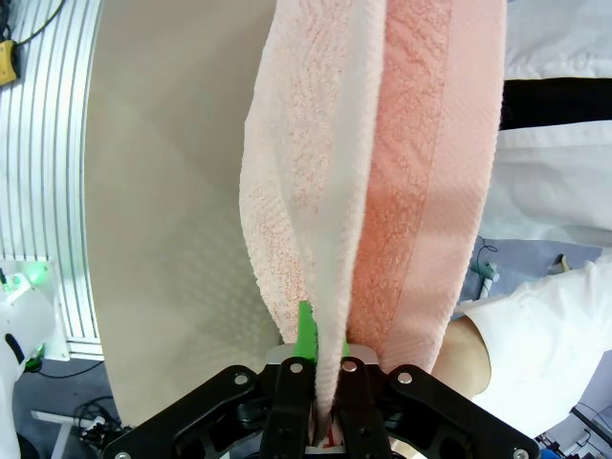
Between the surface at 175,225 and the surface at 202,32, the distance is 0.288 m.
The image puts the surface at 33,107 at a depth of 0.481 m.
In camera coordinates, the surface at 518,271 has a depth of 2.002 m.
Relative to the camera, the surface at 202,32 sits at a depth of 0.423 m.
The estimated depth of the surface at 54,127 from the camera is 0.506 m.
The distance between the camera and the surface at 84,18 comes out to 0.461 m.
